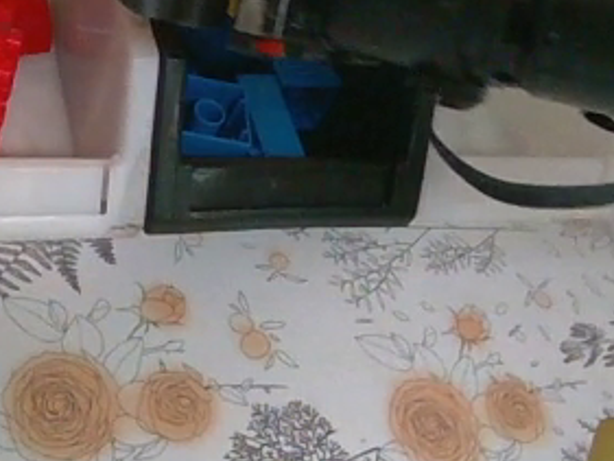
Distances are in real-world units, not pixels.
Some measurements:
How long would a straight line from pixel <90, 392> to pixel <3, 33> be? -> Between pixel <90, 392> and pixel <3, 33>, the distance is 13.9cm.
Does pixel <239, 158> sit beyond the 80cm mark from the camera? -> no
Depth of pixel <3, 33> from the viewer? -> Seen from the camera, pixel <3, 33> lies at a depth of 31.2cm.
